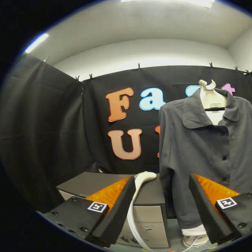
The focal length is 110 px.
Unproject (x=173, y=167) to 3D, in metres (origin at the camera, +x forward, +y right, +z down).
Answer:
(0.304, 0.140, 0.150)

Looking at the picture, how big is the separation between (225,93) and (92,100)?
3.860 feet

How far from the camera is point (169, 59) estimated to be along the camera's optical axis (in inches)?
52.68

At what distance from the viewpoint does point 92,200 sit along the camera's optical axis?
0.264ft

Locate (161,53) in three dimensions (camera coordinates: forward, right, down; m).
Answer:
(1.385, 0.446, -1.362)

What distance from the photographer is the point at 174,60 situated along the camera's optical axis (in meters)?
1.32

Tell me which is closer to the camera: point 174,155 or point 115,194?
point 115,194

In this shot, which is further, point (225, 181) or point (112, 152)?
point (112, 152)

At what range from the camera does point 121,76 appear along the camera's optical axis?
1118 millimetres

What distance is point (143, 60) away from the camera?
142.1 cm

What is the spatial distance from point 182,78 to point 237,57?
1.88 metres

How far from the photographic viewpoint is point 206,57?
1203 millimetres

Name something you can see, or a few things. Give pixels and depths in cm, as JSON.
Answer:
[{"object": "pale stand", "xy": [212, 96], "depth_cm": 32.8}, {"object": "grey shirt", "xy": [210, 150], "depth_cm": 28.7}, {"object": "dark cabinet", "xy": [144, 203], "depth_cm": 31.9}]

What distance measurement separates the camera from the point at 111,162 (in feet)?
3.93

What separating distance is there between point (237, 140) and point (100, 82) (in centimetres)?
131.2

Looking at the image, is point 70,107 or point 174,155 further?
point 70,107

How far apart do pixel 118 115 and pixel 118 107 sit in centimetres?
9.5

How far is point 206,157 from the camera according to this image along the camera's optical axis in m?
0.29
